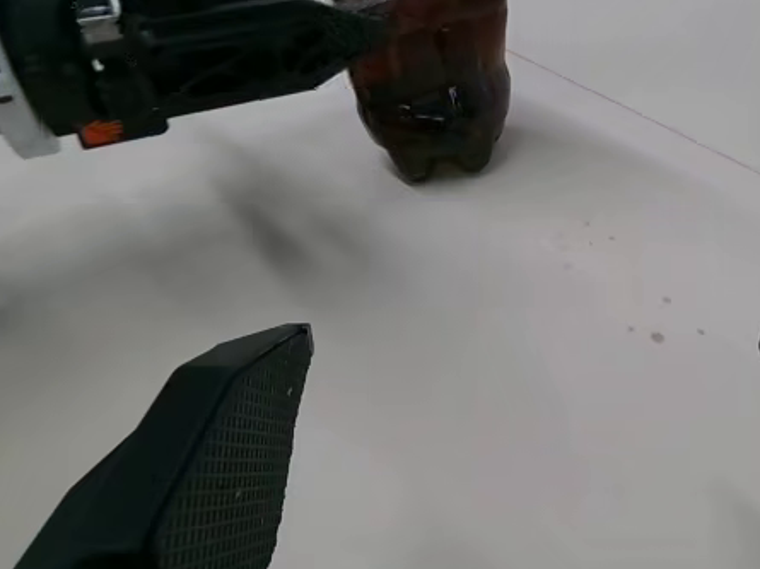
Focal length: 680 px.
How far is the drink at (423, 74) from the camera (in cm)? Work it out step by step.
Real size ≈ 6.6 cm
Edge pixels: (352, 77), (506, 71)
Size in pixels = √((506 - 352)² + (77 - 71)²) = 154 px
Distance = focal length · real size / size in pixels = 680 · 6.6 / 154 = 29.1 cm
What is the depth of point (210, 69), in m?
0.21
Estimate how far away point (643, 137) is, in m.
0.33
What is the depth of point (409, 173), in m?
0.31
